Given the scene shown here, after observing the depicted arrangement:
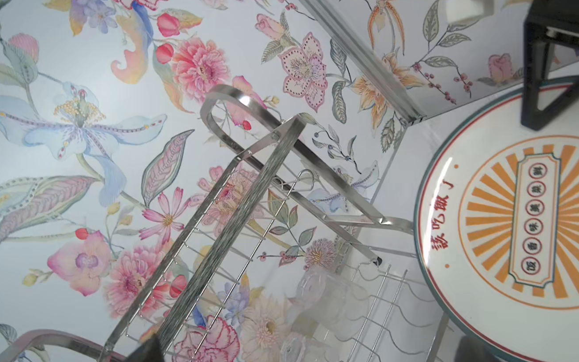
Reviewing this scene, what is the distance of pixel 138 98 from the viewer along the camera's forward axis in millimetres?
591

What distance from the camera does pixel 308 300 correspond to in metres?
0.45

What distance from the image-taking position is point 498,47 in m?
0.59

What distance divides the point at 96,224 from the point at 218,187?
9.33 inches

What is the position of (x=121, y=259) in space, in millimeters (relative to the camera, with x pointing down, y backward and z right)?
(130, -551, -297)

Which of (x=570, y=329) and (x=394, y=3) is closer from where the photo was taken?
(x=570, y=329)

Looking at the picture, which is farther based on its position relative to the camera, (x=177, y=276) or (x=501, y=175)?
(x=177, y=276)

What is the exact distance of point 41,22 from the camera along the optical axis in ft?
1.78

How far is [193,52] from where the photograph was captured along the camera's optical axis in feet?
2.11

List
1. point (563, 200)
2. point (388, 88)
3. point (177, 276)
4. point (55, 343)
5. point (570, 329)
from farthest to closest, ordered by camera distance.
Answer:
point (388, 88)
point (177, 276)
point (55, 343)
point (563, 200)
point (570, 329)

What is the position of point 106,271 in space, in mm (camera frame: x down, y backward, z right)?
(147, -539, -315)

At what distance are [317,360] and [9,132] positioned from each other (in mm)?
586

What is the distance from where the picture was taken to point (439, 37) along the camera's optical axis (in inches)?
25.61

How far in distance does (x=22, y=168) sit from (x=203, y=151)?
282mm

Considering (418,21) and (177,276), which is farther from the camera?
(418,21)

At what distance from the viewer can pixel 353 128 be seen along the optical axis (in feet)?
2.60

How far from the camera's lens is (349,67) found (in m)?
0.80

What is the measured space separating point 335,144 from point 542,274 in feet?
1.92

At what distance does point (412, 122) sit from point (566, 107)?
662 mm

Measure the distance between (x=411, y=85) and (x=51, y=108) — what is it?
0.79 m

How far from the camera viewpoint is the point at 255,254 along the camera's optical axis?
25.67 inches

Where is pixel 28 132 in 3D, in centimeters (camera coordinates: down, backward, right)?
(-7.3, -51.9, -42.4)

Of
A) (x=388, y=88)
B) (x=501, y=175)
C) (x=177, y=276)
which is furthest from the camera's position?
(x=388, y=88)
